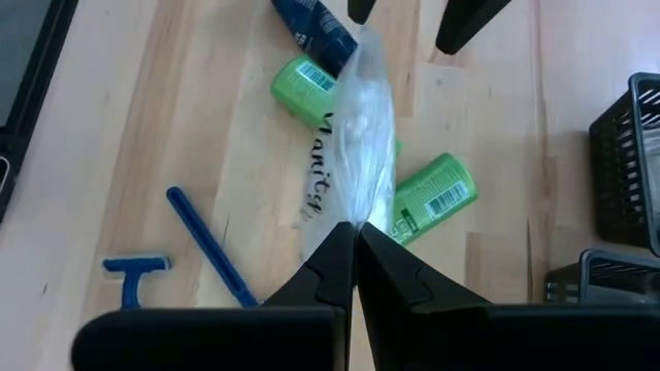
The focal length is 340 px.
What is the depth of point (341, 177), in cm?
11.5
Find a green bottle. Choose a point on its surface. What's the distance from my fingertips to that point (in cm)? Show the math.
Where the fingertips would meet: pixel (361, 241), depth ~ 10.9 cm
Green bottle: pixel (438, 191), depth ~ 21.3 cm
Ahead = object depth - fingertip depth = 21.3 - 10.9 = 10.4 cm
Right of the fingertips ~ 5.9 cm
Down from the fingertips ~ -1.4 cm
Total distance = sqrt(ahead**2 + right**2 + down**2) = sqrt(10.4**2 + 5.9**2 + (-1.4)**2) = 12.0 cm
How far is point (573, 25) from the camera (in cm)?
27.6
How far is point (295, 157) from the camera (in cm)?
24.3
